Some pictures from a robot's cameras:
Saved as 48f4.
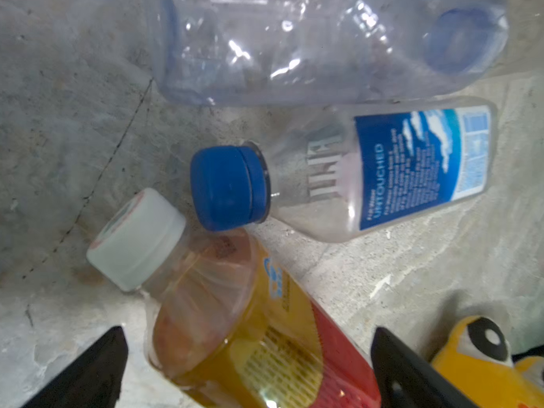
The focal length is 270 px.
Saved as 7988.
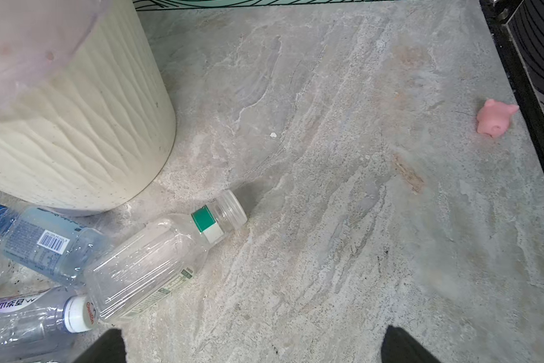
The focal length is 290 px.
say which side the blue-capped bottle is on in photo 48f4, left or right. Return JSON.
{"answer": "right"}
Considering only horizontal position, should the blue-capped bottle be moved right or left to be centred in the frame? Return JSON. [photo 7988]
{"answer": "right"}
